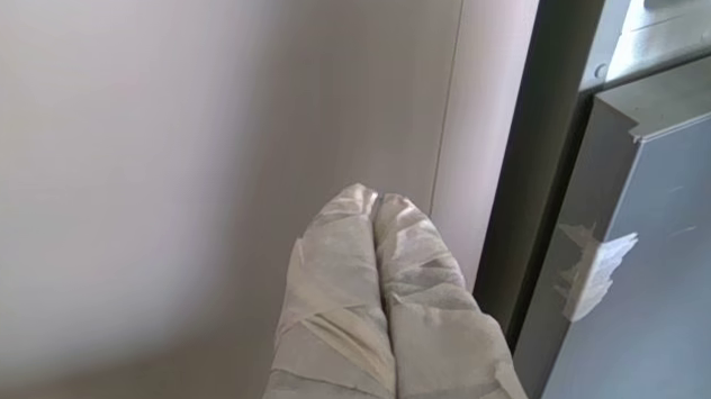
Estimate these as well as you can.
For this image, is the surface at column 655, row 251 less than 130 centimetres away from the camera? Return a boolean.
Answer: true
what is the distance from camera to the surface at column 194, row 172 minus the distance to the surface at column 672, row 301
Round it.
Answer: -29 centimetres
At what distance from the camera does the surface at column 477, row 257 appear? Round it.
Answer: 66 centimetres
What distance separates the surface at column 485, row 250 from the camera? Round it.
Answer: 71 centimetres
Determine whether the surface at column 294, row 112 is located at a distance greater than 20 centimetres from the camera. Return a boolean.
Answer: true
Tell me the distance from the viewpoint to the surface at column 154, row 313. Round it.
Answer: 49 centimetres
